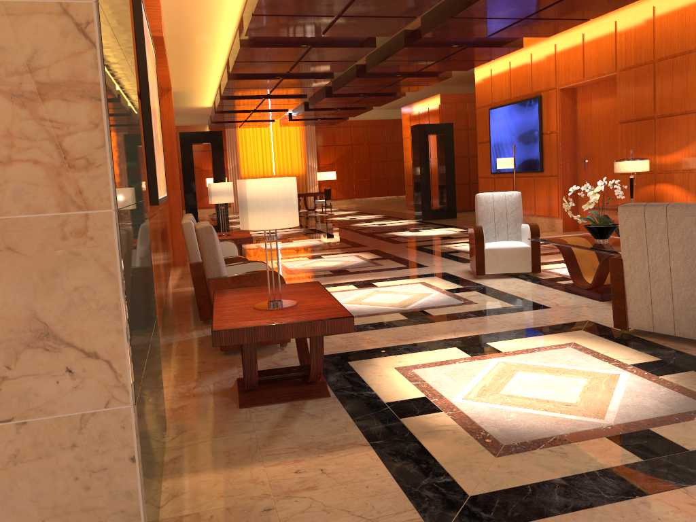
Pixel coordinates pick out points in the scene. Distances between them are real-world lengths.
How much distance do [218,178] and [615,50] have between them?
8.84 meters

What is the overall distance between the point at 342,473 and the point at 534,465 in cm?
81

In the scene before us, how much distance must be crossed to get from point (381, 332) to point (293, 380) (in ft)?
4.30

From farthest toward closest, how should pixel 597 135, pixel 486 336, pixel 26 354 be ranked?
pixel 597 135 > pixel 486 336 > pixel 26 354

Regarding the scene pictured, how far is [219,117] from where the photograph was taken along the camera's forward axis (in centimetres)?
1861

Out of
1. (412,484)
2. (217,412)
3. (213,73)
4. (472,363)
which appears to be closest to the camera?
(412,484)

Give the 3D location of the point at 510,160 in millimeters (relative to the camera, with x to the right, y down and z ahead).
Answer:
(2917, -1370, 10836)

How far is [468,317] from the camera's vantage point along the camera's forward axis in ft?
16.9

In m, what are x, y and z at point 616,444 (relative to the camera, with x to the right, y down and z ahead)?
(1.20, 0.93, 2.68)

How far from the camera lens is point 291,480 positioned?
2.53m

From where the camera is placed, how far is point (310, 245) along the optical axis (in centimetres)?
1137

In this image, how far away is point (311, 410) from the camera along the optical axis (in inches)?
129

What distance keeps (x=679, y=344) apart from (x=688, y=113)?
211 inches

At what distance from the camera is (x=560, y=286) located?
625cm

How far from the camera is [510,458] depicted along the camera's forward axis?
2.61 m

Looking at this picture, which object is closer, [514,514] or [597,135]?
[514,514]

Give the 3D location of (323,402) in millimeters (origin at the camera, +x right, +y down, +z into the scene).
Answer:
(-140, 930, 3392)

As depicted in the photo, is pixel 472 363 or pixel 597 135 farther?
pixel 597 135

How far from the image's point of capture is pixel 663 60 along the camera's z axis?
337 inches

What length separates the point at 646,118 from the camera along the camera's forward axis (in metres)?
8.95

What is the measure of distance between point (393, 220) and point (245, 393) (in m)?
13.1

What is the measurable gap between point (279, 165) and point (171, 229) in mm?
16898

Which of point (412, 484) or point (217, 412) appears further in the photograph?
point (217, 412)
